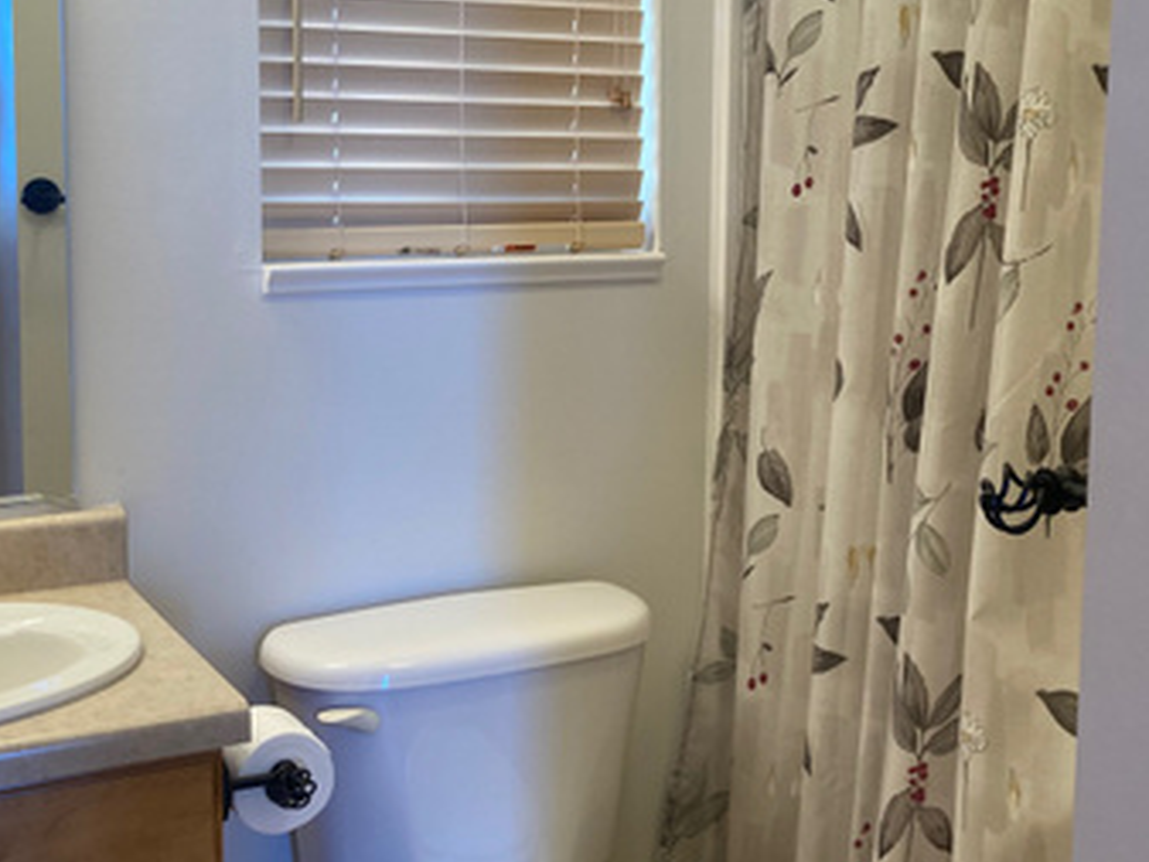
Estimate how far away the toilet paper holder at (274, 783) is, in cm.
169.8
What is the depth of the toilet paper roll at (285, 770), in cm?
168.7
